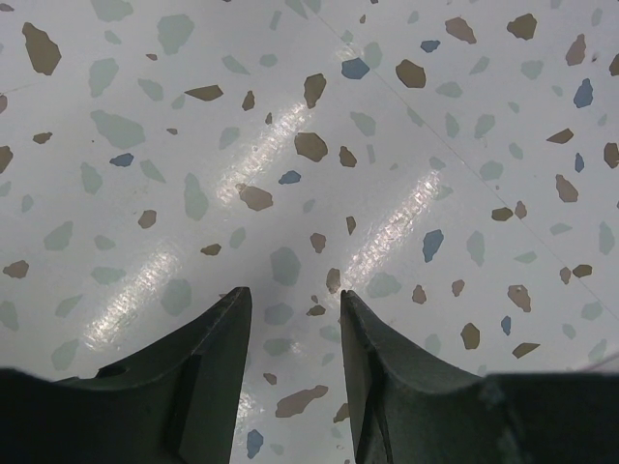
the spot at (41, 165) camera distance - 18.3cm.
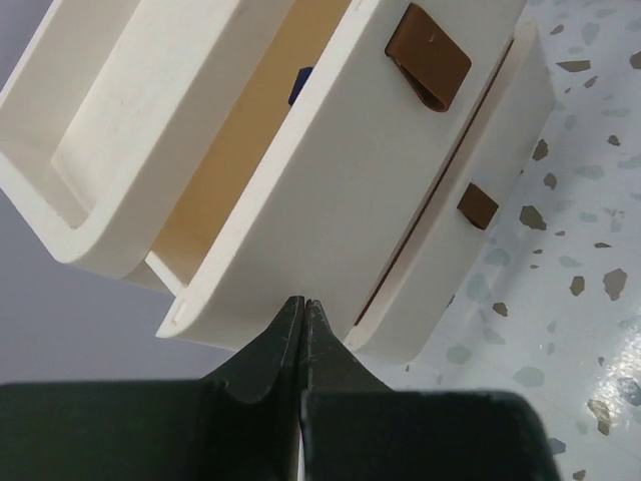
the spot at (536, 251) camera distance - 28.7cm.
